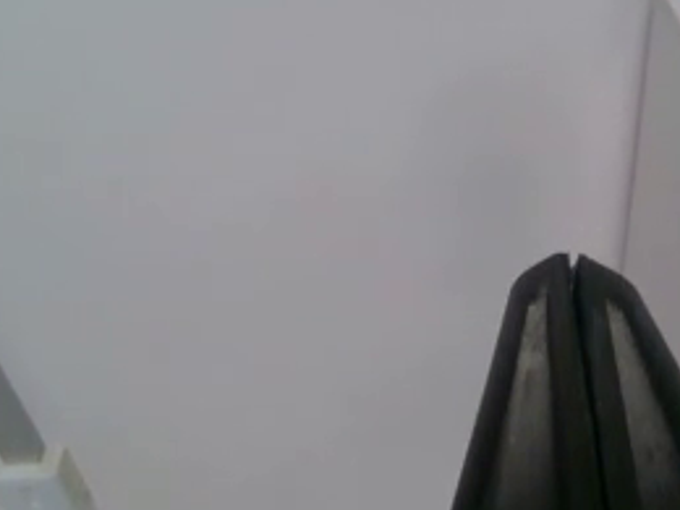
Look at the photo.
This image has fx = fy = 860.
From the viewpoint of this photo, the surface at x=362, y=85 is 54.9 cm away.
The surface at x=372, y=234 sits 61.7 cm from the camera.
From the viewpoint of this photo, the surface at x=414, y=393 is 71.5 cm away.
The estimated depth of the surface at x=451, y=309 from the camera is 65.6 cm.
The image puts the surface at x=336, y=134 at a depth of 57.0 cm.
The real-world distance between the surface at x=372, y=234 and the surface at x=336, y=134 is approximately 8.2 cm.
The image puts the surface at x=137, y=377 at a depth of 71.5 cm.
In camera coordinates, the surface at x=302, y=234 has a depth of 62.0 cm.
